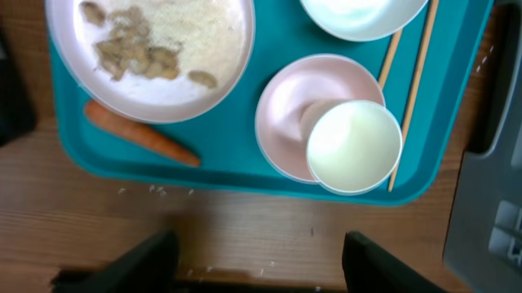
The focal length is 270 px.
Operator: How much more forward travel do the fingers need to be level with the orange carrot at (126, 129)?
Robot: roughly 172 mm
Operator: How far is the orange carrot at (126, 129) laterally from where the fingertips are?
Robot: left 135 mm
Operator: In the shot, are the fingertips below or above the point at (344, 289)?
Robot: above
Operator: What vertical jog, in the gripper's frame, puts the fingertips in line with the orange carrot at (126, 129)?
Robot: down 27 mm
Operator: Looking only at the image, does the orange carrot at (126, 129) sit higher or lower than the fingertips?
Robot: higher
